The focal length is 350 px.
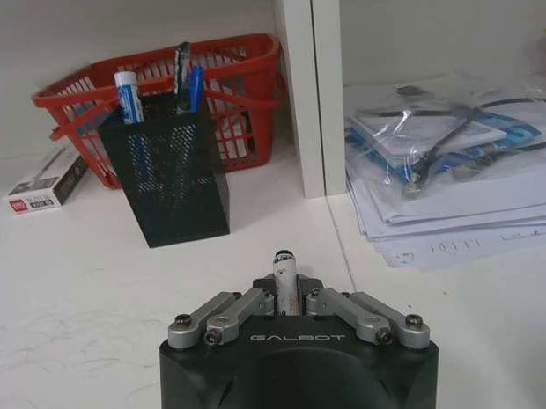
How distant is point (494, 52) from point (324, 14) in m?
0.379

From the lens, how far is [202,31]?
0.450 metres

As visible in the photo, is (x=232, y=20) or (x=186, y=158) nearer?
(x=186, y=158)

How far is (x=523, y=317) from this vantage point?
19.4cm

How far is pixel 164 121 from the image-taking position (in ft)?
0.770

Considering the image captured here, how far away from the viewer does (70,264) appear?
29.4 cm

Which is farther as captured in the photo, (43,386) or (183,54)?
(183,54)

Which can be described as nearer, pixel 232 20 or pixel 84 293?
pixel 84 293

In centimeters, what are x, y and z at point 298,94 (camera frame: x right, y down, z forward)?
(2.0, -8.5, 26.8)

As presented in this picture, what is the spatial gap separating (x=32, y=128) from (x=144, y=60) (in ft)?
0.702

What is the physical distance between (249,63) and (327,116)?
0.089 meters

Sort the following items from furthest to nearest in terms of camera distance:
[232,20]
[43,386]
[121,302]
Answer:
[232,20]
[121,302]
[43,386]

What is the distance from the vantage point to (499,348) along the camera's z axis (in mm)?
181

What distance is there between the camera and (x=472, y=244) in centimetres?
24.4

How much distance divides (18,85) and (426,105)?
0.529 meters

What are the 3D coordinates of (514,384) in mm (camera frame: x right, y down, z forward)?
(116, 87, 166)

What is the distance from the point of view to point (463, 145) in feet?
0.985

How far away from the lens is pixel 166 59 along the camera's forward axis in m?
0.456

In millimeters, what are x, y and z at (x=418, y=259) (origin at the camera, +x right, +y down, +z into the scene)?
(101, 39, 239)

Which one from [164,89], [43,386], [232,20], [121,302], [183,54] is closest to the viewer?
[43,386]

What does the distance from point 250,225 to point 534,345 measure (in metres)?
0.206

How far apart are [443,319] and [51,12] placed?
1.771 ft

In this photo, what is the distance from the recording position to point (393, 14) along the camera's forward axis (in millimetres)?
453
